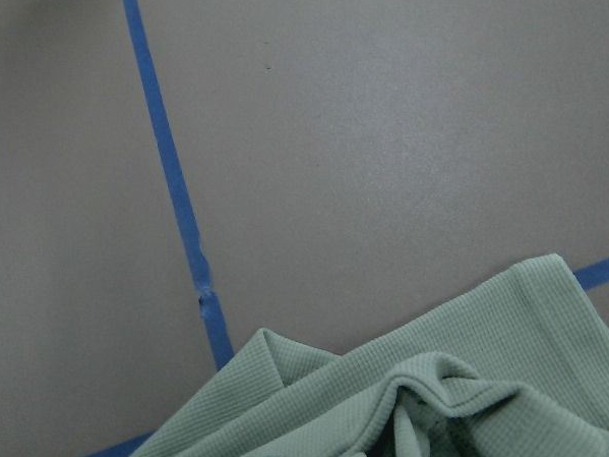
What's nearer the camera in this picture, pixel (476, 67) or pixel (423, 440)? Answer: Pixel (423, 440)
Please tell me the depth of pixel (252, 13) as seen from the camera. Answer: About 316 mm
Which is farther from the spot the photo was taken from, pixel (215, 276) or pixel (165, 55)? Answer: Pixel (165, 55)
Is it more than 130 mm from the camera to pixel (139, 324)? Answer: Yes
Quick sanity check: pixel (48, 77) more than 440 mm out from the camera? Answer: No
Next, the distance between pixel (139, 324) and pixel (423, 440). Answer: About 146 mm
